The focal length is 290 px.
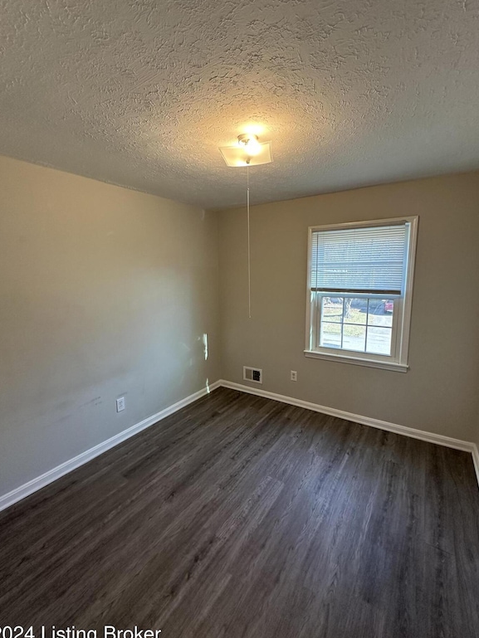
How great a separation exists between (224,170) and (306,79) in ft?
3.70

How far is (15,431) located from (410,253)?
342 cm

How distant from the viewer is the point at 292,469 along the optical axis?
2375mm

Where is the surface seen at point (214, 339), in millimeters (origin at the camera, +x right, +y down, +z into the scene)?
(-328, 269, 3852)

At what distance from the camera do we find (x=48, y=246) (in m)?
2.11

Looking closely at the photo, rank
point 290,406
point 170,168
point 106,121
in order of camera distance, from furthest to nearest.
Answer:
point 290,406 → point 170,168 → point 106,121

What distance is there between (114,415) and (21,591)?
1306 mm

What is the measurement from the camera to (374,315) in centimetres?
288

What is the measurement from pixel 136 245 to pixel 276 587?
267cm

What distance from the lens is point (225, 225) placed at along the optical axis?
11.9 ft

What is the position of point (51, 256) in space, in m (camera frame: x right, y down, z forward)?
(-1.39, -0.46, 2.13)

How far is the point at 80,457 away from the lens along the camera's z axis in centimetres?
244

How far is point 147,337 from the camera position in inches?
116

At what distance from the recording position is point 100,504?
204 cm

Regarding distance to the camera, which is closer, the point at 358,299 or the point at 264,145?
the point at 264,145

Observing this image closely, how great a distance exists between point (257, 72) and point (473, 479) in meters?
2.98

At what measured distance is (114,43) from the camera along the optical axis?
0.96m

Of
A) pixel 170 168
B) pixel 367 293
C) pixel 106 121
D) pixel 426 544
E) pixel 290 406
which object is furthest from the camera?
pixel 290 406

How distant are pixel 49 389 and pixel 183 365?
4.74 feet

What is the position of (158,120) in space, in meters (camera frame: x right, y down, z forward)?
(-0.42, -1.02, 1.46)

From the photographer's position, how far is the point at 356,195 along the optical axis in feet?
9.04

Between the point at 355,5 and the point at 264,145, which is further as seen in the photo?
the point at 264,145

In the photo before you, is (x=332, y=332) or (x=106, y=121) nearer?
(x=106, y=121)
